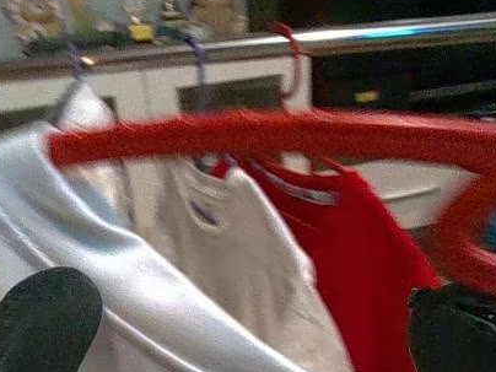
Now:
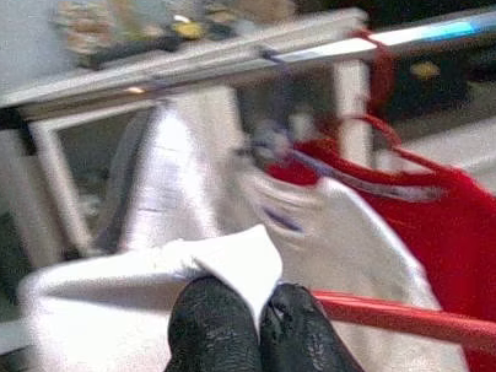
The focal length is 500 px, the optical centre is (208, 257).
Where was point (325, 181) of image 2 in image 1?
[236, 171]
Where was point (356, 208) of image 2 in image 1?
[262, 199]
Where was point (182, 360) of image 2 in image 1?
on the gripper
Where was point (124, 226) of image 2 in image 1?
hidden
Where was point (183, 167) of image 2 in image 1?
hidden
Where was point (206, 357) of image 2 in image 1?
on the gripper
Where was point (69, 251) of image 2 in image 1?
out of view
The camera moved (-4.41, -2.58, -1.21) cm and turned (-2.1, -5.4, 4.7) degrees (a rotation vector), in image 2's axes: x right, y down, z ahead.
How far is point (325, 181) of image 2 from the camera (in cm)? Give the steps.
In image 1: (236, 171)
Lens distortion: small
Without the rotation = (236, 171) rotated by (2.1, 5.4, -4.7) degrees = (276, 147)
Parallax in x = 276 − 325 = -49 px
Pixels from centre = 276 − 208 = 68 px
Depth = (focal length × move right − pixels from centre × move ahead) / parallax = (500 × (-4.41) − 68 × (-1.21)) / (-49) = (-2205 − (-82.28)) / (-49) = -2122.72 / (-49) = 43.3 cm
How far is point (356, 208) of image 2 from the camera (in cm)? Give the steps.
In image 1: (262, 199)
Lens distortion: small
Without the rotation = (262, 199) rotated by (2.1, 5.4, -4.7) degrees = (305, 173)
Parallax in x = 305 − 356 = -51 px
Pixels from centre = 305 − 208 = 97 px
Depth = (focal length × move right − pixels from centre × move ahead) / parallax = (500 × (-4.41) − 97 × (-1.21)) / (-51) = (-2205 − (-117.37)) / (-51) = -2087.63 / (-51) = 40.9 cm
